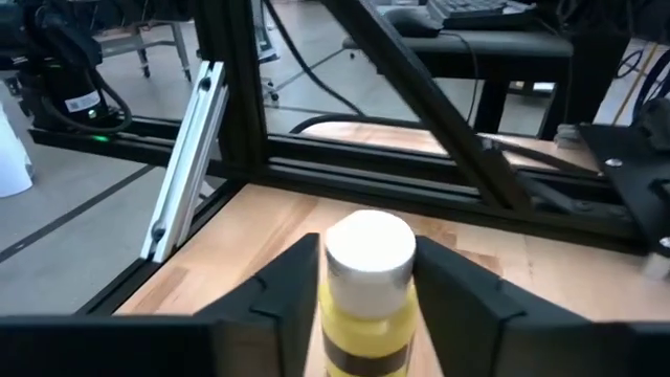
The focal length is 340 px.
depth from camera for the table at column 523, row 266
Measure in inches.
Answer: 8.7 inches
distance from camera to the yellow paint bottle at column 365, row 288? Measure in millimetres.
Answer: 95 millimetres
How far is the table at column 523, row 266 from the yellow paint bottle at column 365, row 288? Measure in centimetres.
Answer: 17.1 centimetres
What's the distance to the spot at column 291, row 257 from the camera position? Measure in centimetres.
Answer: 8.6 centimetres
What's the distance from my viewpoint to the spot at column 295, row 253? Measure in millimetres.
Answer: 89 millimetres
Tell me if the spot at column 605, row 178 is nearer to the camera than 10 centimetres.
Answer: No
